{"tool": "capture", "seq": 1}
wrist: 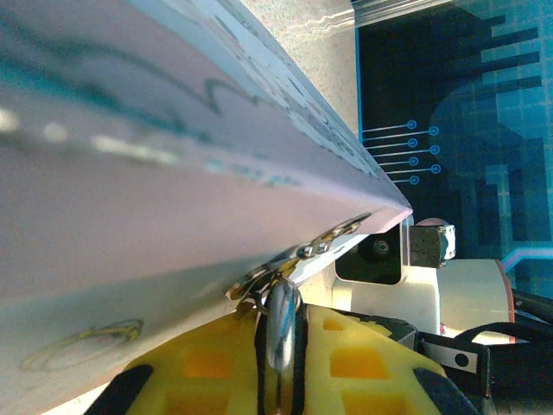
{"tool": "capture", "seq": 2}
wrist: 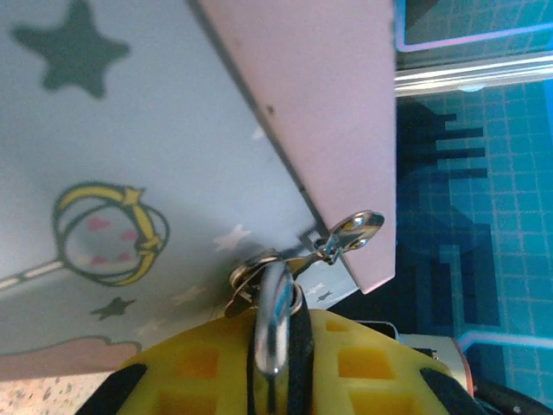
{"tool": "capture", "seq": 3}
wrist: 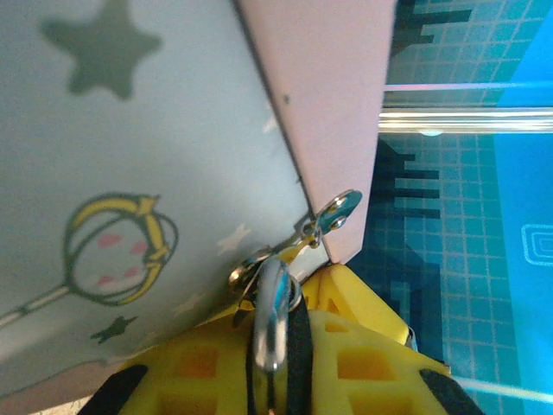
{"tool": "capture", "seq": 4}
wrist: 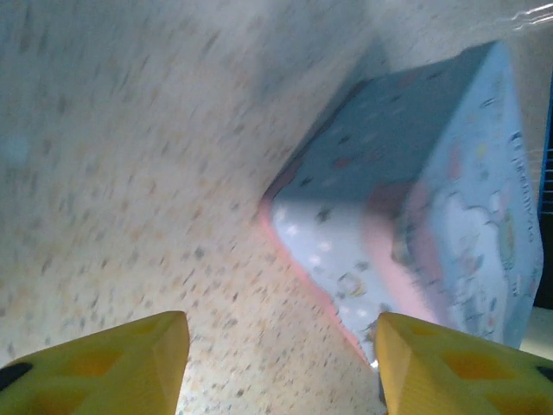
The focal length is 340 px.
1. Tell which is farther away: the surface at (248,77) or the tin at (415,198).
It's the surface at (248,77).
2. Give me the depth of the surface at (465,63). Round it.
Around 15cm.
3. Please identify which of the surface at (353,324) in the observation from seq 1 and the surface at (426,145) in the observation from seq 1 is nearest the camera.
Should be the surface at (353,324) in the observation from seq 1.
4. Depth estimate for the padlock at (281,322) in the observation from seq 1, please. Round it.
Its depth is about 7cm.
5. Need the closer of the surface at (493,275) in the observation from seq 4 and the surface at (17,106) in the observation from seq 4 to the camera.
The closer one is the surface at (17,106) in the observation from seq 4.
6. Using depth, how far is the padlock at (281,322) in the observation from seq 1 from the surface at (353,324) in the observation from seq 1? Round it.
Estimated: 2cm.
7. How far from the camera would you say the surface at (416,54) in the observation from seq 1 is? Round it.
The camera is 68cm from the surface at (416,54) in the observation from seq 1.
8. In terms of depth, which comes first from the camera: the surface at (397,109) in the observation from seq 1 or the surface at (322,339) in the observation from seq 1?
That would be the surface at (322,339) in the observation from seq 1.
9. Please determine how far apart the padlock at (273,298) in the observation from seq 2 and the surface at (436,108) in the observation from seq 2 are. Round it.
About 76cm, straight-line.
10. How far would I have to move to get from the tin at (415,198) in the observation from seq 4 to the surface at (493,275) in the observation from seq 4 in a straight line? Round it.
About 9cm apart.
